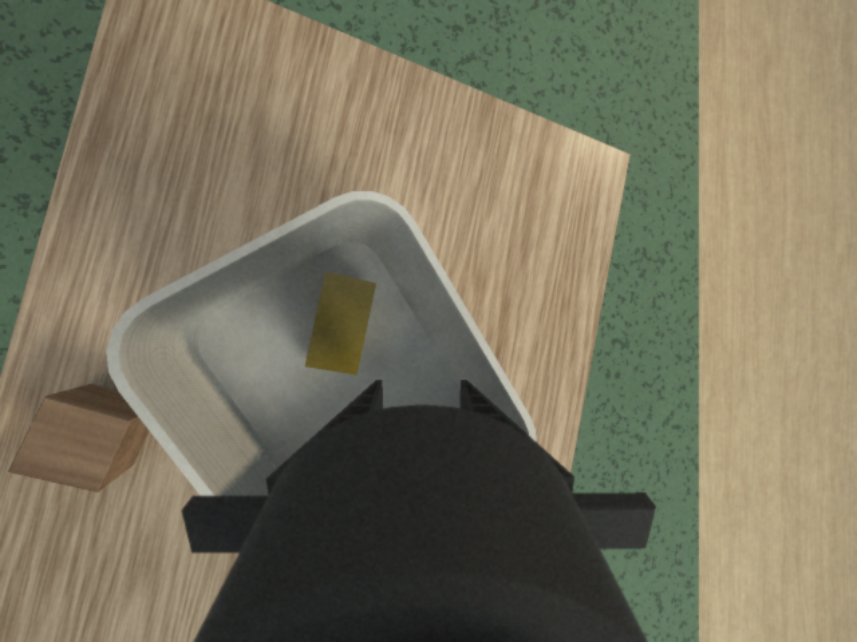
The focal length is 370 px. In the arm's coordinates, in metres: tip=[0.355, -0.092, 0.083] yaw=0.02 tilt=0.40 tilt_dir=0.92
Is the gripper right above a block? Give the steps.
Block: pixel (340, 324)
Where the gripper would land: (397, 375)
Gap right in the image: about -0.035 m
Gap up in the image: about 0.031 m
Image right, in the arm's axes = (cos(yaw), sin(yaw)) = (cos(0.02), sin(0.02)) = (1.000, 0.020)
Image up, in the arm's axes = (-sin(yaw), cos(yaw)) = (-0.020, 1.000)
Move = gap right * image right + gap up * image up = -0.035 * (1.000, 0.020) + 0.031 * (-0.020, 1.000) = (-0.036, 0.030) m
Target = tip + move = (0.355, -0.092) + (-0.036, 0.030) = (0.319, -0.062) m
Length of the move = sqrt((-0.036)^2 + 0.030^2) = 0.047 m
Lined up (within 0.02 m)? 0.047 >= 0.02, so no
